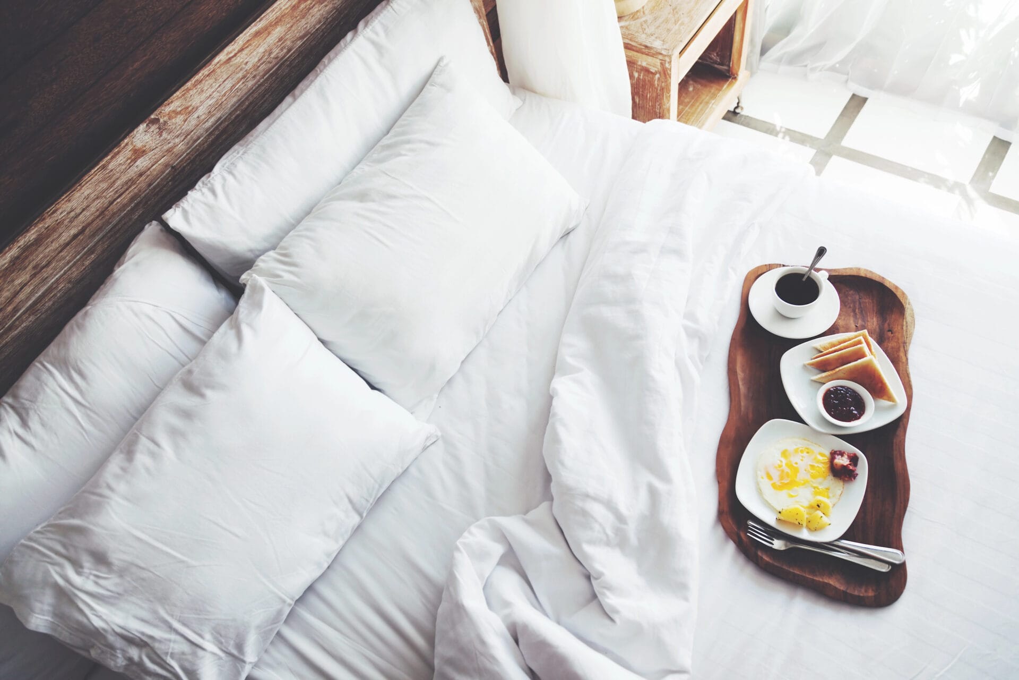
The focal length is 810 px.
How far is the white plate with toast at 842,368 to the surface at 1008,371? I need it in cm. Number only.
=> 22.9
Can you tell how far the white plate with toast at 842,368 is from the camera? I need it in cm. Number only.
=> 110.0
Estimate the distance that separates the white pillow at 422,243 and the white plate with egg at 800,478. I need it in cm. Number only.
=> 60.3
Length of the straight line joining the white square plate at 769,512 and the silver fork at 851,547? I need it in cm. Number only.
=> 10.1
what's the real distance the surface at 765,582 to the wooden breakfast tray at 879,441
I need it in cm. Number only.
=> 24.9
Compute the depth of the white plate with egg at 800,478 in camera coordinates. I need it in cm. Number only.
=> 104.2
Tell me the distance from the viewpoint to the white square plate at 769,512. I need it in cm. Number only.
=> 102.5
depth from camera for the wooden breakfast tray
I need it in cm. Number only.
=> 107.3
